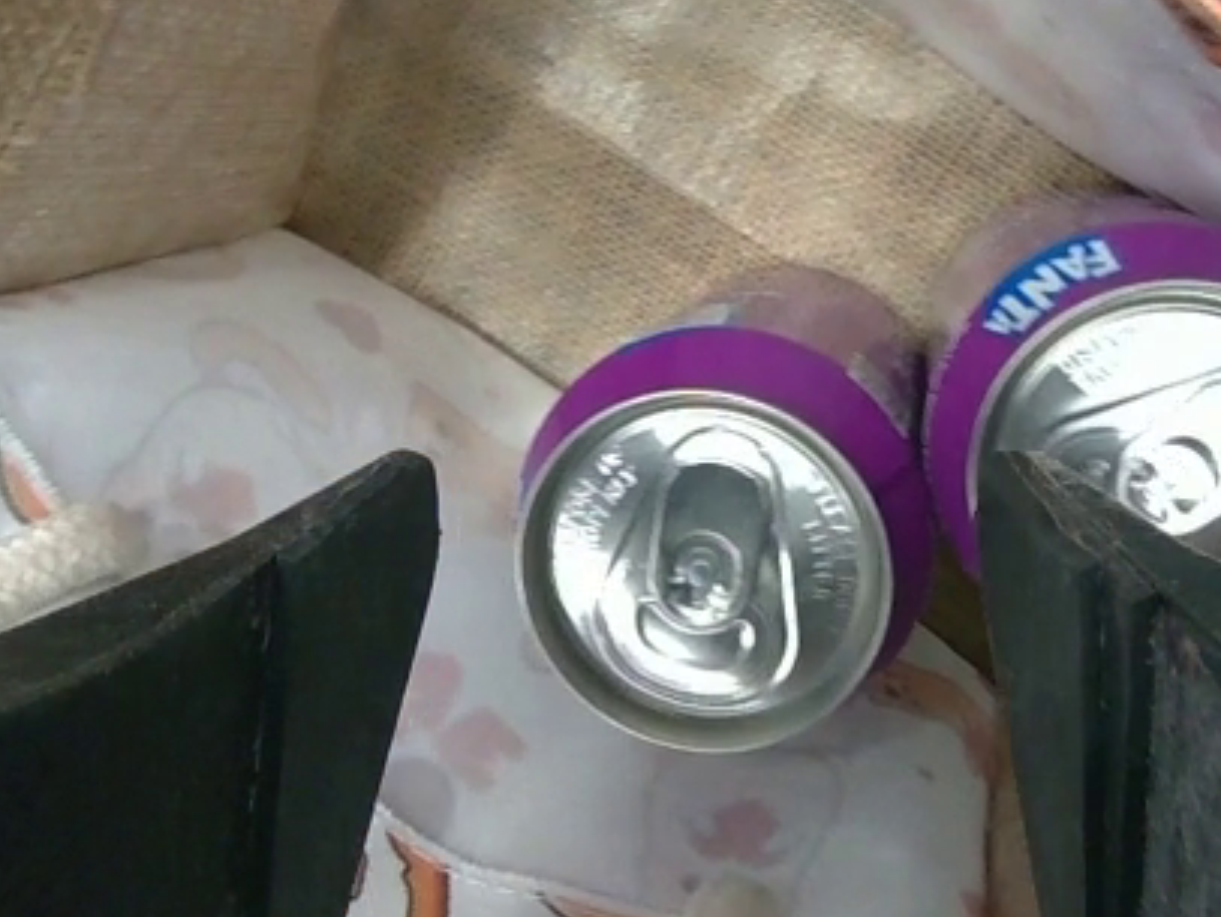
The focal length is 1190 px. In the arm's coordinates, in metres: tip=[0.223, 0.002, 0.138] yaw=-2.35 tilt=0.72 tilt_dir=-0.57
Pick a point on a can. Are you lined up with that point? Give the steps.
Can: at (705, 602)
Going straight down, the gripper lands at: (724, 453)
Offset right in the picture ~ -0.002 m
Offset up in the picture ~ -0.020 m
Picture right, in the arm's axes = (cos(yaw), sin(yaw)) = (cos(-2.35), sin(-2.35)) = (-0.703, -0.711)
Picture up, in the arm's axes = (-sin(yaw), cos(yaw)) = (0.711, -0.703)
Move = offset right * picture right + offset up * picture up = -0.002 * (-0.703, -0.711) + (-0.020) * (0.711, -0.703) = (-0.013, 0.015) m
New position = tip + move = (0.223, 0.002) + (-0.013, 0.015) = (0.210, 0.017) m
Length of the move = sqrt((-0.013)**2 + 0.015**2) = 0.01985 m
Lined up (within 0.02 m)? 0.01985 < 0.02, so yes
